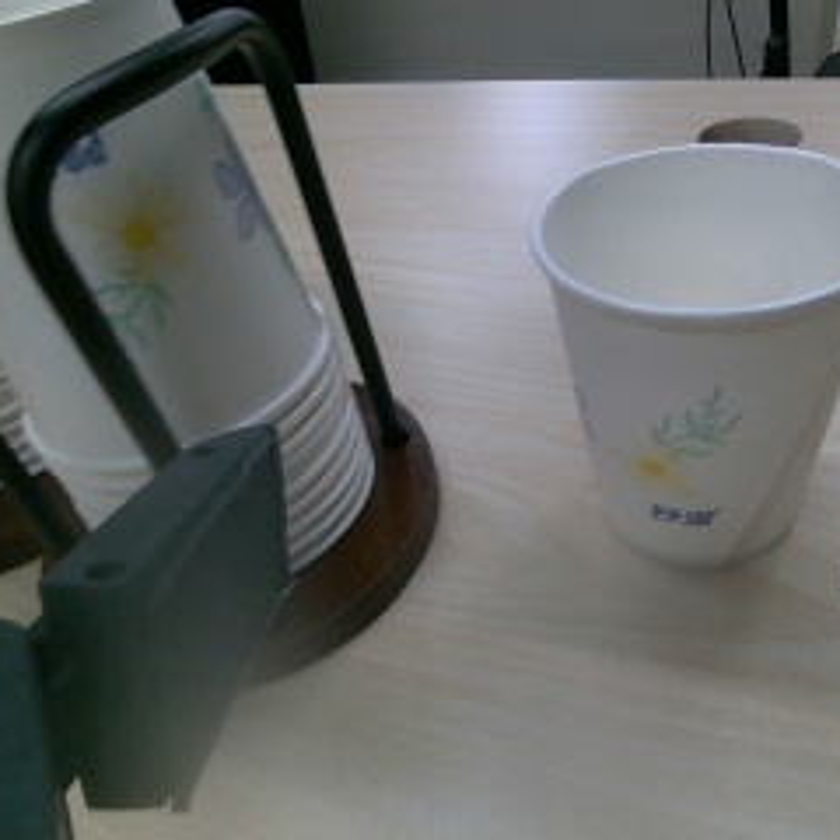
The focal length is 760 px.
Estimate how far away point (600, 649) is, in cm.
17.2
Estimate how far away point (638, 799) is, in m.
0.146
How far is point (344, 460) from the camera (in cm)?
18.8
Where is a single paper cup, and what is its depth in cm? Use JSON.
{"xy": [715, 351], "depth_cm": 13.5}
